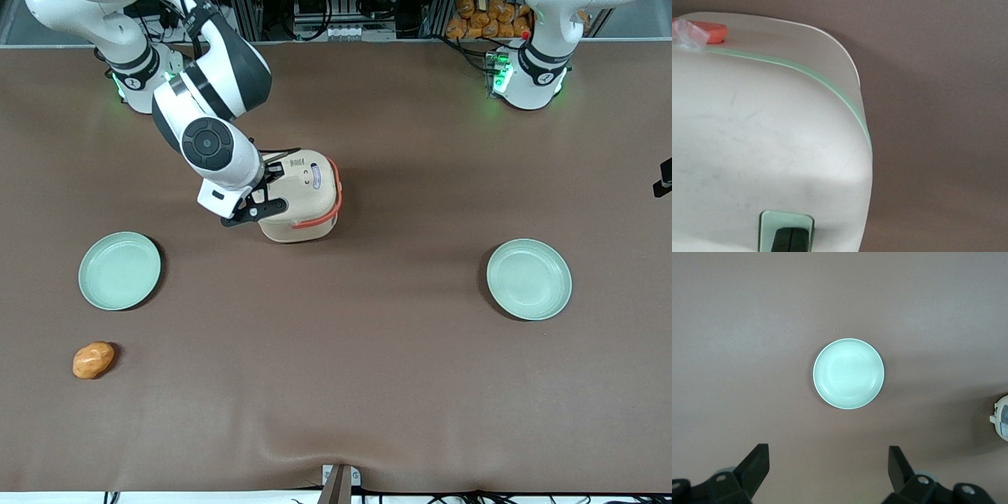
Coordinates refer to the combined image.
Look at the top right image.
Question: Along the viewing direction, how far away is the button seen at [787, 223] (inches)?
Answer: 6.1 inches

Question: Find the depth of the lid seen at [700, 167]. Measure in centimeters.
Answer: 14.3 centimeters

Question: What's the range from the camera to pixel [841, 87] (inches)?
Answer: 6.5 inches

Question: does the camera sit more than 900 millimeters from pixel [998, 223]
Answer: nope

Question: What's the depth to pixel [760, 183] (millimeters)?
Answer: 146 millimeters

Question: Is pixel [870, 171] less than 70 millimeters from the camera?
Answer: nope

